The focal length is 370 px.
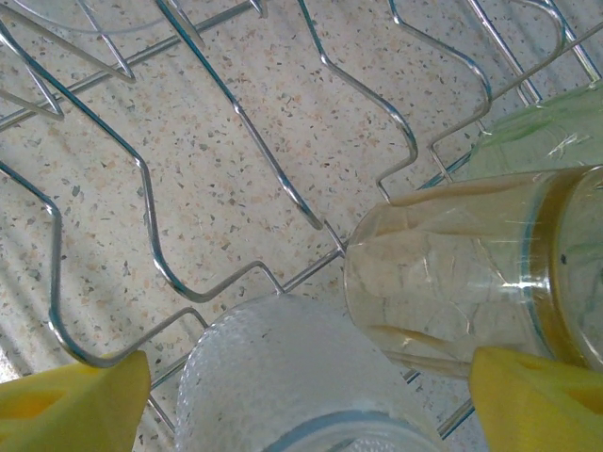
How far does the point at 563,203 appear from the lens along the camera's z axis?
3.23 inches

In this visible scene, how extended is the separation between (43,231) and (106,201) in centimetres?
2.8

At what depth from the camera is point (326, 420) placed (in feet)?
0.223

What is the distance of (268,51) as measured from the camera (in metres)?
0.185

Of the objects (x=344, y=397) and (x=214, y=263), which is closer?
(x=344, y=397)

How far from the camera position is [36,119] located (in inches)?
6.27

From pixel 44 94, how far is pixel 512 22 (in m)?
0.255

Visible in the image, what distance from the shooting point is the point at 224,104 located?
6.98 inches

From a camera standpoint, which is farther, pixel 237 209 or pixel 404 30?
pixel 404 30

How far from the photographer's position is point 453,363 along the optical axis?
0.325 feet

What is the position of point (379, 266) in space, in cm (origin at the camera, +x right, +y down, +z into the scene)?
(2.5, 1.2, 12.3)

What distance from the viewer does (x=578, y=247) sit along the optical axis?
8.0cm

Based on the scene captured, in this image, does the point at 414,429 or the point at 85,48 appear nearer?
the point at 414,429

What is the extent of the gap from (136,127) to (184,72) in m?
0.035

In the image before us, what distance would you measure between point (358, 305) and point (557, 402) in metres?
0.073

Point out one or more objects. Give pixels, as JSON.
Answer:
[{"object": "frosted clear cup", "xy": [282, 377]}]

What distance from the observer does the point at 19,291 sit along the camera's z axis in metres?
0.150

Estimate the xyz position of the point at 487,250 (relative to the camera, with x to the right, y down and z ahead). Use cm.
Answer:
(4.5, 0.5, 9.0)
